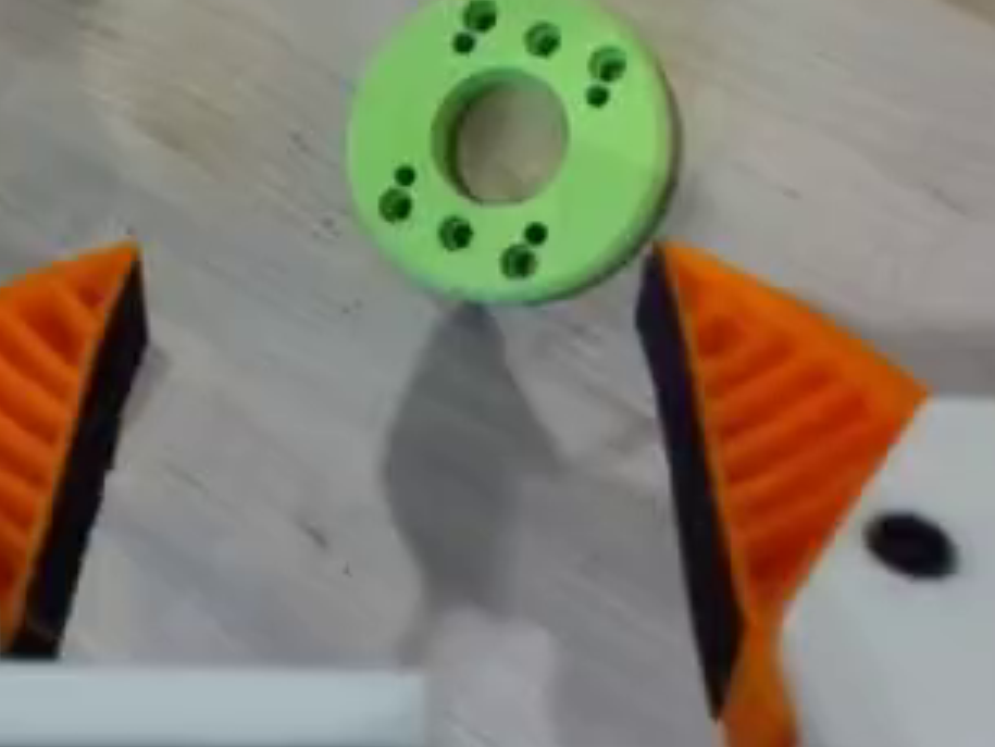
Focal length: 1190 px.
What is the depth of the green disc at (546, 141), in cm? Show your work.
Physical size ≈ 8.8 cm
Edge pixels: (350, 141), (673, 141)
Size in the image = 673 − 350 = 323 px
Distance = focal length × physical size ÷ size in the image = 1190 × 8.8 ÷ 323 = 32.4 cm
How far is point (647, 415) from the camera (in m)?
0.321
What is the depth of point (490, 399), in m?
0.336
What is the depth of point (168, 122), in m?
0.379
